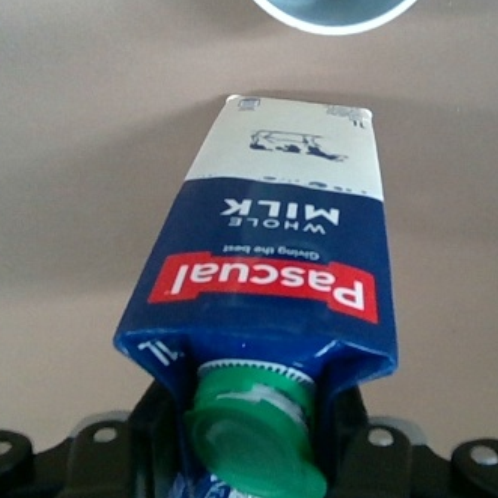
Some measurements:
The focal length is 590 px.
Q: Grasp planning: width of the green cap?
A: Around 2.6 cm, I'd say.
